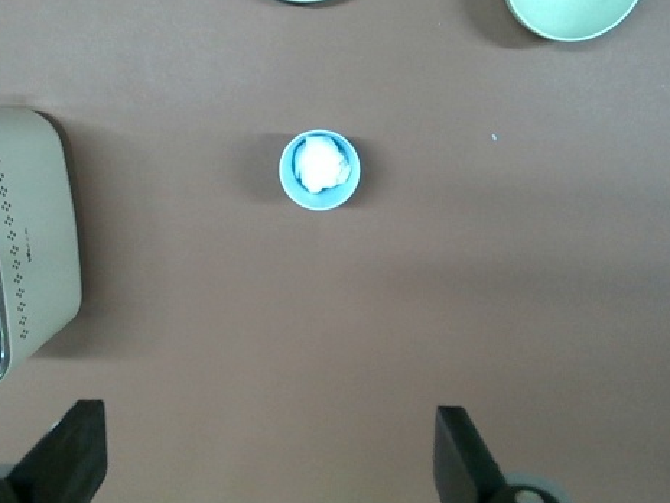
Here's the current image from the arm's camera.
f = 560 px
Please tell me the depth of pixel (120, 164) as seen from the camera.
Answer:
60.7 centimeters
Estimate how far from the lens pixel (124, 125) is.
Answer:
59.6 centimeters
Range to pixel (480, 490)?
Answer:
11.8 centimeters
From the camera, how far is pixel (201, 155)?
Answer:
60.7 centimeters
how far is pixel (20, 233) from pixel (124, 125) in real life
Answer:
17.0 centimeters
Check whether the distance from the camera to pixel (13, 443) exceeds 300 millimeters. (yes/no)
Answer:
Yes
